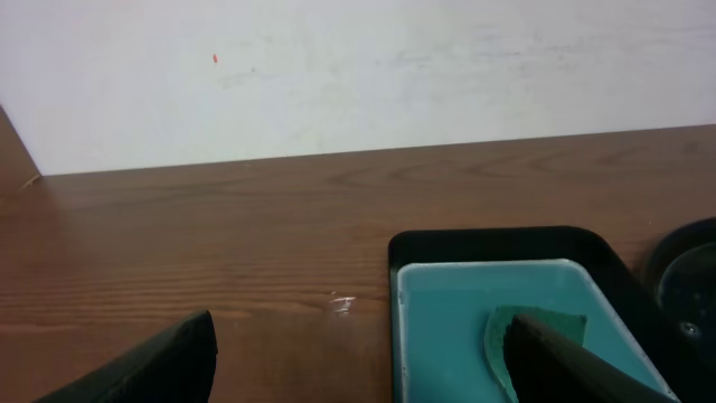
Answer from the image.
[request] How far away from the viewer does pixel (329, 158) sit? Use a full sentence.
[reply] Pixel (329, 158) has a depth from the camera of 59.2 cm.
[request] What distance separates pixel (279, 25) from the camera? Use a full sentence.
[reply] The depth of pixel (279, 25) is 49.9 cm.
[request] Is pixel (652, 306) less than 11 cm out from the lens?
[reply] No
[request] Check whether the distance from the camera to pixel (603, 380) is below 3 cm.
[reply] No
